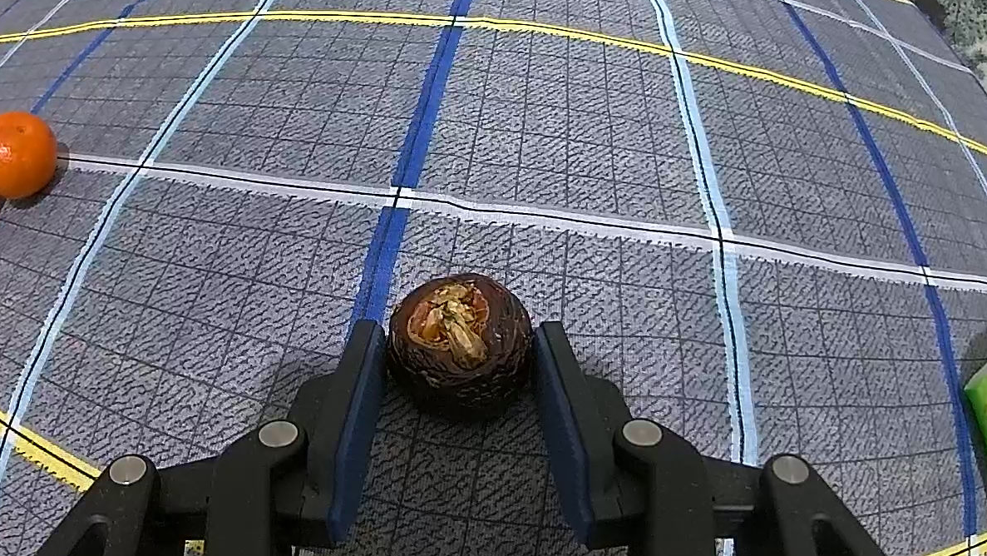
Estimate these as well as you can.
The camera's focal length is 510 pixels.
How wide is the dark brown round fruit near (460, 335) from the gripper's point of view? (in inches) Approximately 1.2 inches.
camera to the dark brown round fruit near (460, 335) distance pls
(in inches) It's about 4.1 inches away.
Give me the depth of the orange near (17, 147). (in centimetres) Looks like 14.3 centimetres.
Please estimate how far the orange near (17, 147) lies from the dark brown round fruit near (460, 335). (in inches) approx 7.2 inches
